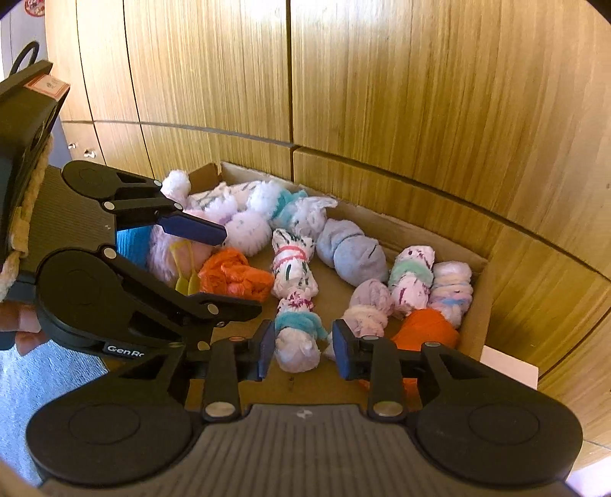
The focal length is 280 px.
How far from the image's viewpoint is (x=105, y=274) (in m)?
0.089

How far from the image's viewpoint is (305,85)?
0.601ft

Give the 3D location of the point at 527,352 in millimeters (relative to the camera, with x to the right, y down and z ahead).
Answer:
(215, 88, 200)

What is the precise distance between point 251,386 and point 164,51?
13.52 inches

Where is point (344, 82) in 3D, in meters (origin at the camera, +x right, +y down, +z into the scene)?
(0.028, -0.124, 0.170)

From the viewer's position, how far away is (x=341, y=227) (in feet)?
0.690

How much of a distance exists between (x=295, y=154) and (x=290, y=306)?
5.19 inches

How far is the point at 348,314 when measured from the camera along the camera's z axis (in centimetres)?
16.9

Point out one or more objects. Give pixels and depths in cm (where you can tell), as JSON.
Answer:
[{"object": "teal band", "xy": [296, 320]}, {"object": "cardboard box", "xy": [474, 306], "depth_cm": 16.3}]

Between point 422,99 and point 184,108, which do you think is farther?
point 184,108

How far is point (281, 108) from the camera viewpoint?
20.8cm

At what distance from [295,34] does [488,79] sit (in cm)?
13.6

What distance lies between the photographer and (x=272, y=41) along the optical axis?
6.71 inches

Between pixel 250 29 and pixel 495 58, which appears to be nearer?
pixel 495 58

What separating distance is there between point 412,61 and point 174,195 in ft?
0.689

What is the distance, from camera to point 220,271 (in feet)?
0.589

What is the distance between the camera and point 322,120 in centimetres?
19.8

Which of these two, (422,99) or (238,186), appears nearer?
(422,99)
